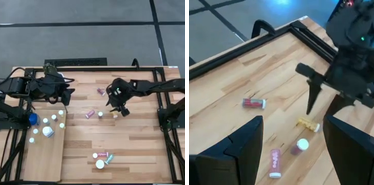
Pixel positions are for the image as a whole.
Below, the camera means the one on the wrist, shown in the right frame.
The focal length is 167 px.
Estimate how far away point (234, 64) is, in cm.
54.7
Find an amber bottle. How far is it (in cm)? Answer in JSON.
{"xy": [307, 124], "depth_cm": 49.8}
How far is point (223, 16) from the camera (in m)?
1.963
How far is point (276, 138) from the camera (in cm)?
44.8
